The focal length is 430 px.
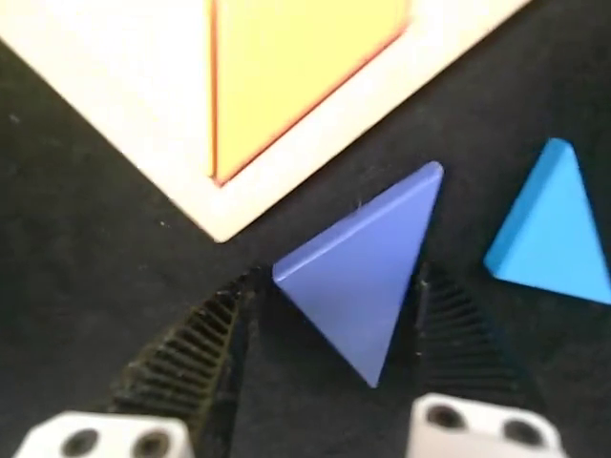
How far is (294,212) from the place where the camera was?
4.33 inches

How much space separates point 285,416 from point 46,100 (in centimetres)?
11.2

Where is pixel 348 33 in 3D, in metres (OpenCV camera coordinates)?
(0.010, -0.039, 0.090)

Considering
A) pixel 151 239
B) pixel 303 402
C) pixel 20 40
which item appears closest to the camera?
pixel 20 40

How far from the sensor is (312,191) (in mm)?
107

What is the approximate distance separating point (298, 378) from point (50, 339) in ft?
0.245

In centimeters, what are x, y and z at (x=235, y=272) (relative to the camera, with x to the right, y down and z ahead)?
(-1.8, 1.4, 11.8)

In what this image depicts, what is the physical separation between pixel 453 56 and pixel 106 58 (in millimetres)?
74

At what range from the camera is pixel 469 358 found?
0.090 meters

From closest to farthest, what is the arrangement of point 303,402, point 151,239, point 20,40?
point 20,40, point 151,239, point 303,402

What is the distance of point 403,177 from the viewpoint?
106 millimetres

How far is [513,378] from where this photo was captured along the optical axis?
85mm

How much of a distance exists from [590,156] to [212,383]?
9.9 cm

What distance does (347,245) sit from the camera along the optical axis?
0.364 ft

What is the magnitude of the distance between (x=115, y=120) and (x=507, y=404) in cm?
9.9

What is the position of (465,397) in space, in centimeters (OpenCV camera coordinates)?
(3.1, 3.3, 8.2)

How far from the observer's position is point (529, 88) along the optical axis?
96 mm

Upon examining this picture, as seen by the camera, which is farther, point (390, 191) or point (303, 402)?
point (303, 402)

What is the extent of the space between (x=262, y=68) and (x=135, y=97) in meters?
0.029

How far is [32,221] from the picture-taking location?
0.112 metres

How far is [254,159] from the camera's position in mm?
102

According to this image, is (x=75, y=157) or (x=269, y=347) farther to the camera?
(x=269, y=347)

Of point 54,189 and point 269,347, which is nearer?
point 54,189
